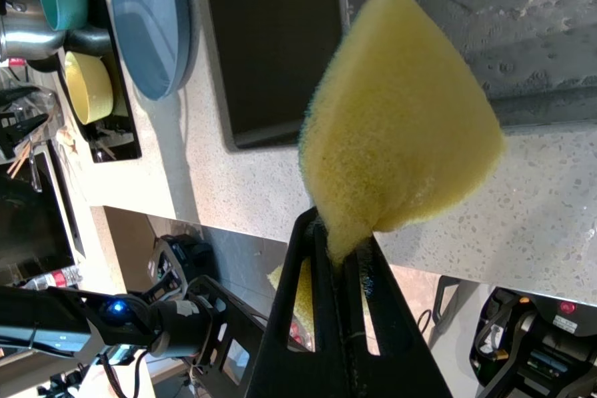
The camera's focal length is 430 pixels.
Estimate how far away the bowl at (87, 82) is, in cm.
73.2
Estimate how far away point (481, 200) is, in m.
0.27
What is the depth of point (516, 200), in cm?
25.6
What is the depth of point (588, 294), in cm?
23.8
